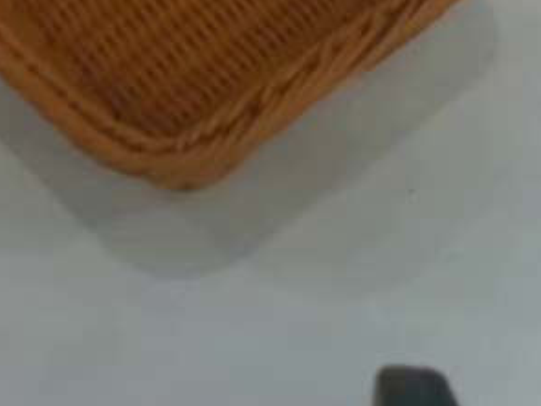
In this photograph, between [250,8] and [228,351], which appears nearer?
[228,351]

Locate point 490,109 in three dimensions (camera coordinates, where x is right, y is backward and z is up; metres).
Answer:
(0.093, -0.475, 0.040)

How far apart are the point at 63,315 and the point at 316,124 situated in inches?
5.15

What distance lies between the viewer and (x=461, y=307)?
1.446 ft

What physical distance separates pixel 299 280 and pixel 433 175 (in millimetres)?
73

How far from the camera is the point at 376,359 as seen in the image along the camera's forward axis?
1.411ft

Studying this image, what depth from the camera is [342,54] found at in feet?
1.220

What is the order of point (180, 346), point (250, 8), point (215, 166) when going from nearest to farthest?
1. point (215, 166)
2. point (180, 346)
3. point (250, 8)

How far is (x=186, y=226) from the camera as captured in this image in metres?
0.444

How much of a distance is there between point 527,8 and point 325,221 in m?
0.138

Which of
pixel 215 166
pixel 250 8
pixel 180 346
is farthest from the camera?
pixel 250 8

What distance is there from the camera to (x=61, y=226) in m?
0.440

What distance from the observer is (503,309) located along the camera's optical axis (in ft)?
1.451

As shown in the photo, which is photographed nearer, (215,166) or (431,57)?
(215,166)

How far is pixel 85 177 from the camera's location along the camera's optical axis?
0.449 m

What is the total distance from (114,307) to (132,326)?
0.010 meters

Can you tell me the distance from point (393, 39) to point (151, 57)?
0.122 meters

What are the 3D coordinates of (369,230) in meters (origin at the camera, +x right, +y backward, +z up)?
(0.040, -0.450, -0.011)

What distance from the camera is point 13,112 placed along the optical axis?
45.7cm

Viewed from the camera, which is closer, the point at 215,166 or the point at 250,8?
the point at 215,166

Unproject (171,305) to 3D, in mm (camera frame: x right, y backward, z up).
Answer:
(-38, -431, -40)

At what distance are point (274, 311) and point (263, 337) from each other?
11 millimetres

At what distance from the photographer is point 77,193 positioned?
44.6cm
